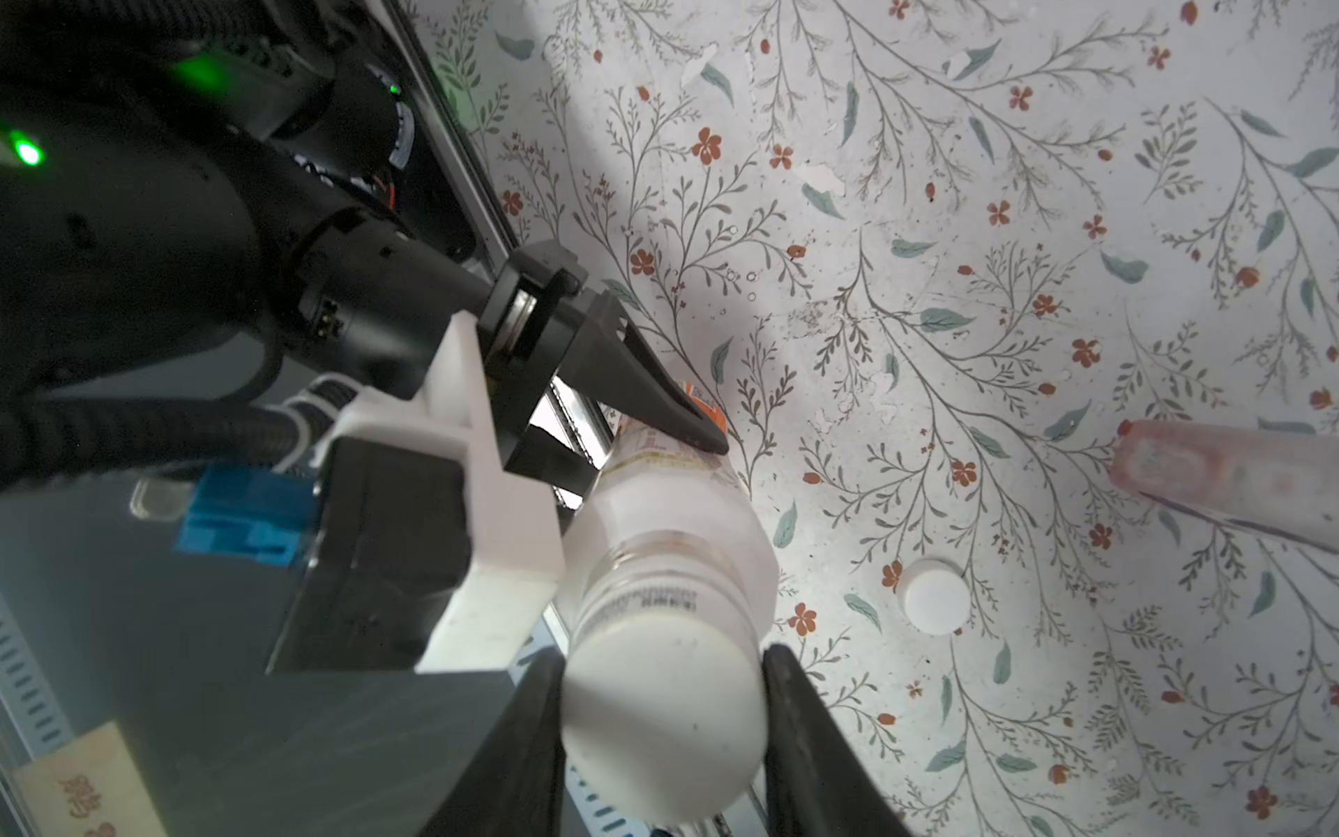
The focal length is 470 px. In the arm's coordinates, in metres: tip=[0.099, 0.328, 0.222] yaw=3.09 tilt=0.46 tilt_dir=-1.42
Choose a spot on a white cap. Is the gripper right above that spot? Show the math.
White cap: at (653, 695)
Where the gripper would land: (667, 677)
Gap right in the image: about -0.001 m
Gap up in the image: about 0.002 m
Image right, in the arm's axes = (cos(yaw), sin(yaw)) = (cos(3.09), sin(3.09)) = (-0.999, 0.052)
Image up, in the arm's axes = (-sin(yaw), cos(yaw)) = (-0.052, -0.999)
Move = gap right * image right + gap up * image up = -0.001 * (-0.999, 0.052) + 0.002 * (-0.052, -0.999) = (0.001, -0.002) m
Goal = tip + move = (0.099, 0.328) + (0.001, -0.002) = (0.100, 0.326) m
Distance to move = sqrt(0.001^2 + (-0.002)^2) = 0.002 m
Lined up (within 0.02 m)? 0.002 < 0.02, so yes
